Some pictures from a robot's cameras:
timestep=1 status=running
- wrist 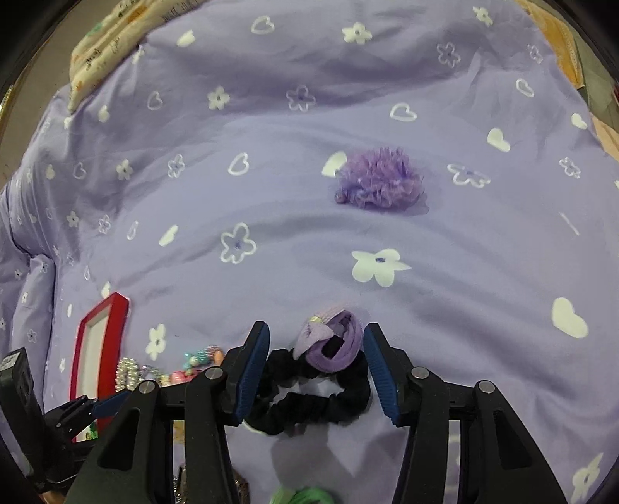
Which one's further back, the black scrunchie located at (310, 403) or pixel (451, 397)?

The black scrunchie located at (310, 403).

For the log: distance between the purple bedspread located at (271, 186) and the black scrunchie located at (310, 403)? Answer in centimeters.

~23.0 cm.

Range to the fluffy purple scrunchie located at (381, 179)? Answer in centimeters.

~18.2 cm.

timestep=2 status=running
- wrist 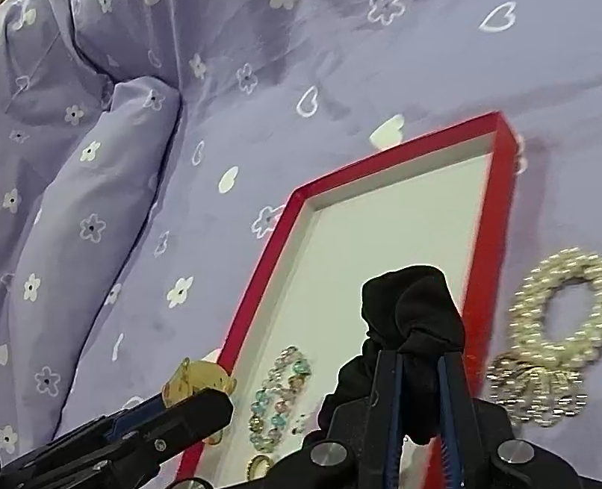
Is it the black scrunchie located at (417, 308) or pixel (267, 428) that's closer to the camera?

The black scrunchie located at (417, 308).

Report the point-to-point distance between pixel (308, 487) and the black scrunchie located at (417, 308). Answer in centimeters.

~7.4 cm.

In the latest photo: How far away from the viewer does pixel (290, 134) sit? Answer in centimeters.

~51.5 cm.

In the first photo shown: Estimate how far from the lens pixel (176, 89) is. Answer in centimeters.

~28.3 cm.

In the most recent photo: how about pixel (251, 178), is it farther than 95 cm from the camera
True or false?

False.

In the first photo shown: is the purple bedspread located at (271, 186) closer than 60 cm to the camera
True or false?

True.

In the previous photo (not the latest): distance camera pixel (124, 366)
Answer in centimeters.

~20.7 cm.

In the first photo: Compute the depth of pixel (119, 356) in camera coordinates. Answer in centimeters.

~23.1 cm.

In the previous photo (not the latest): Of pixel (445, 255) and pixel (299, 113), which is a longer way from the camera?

Pixel (299, 113).

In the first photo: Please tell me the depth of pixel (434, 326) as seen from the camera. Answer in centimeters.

~12.8 cm.

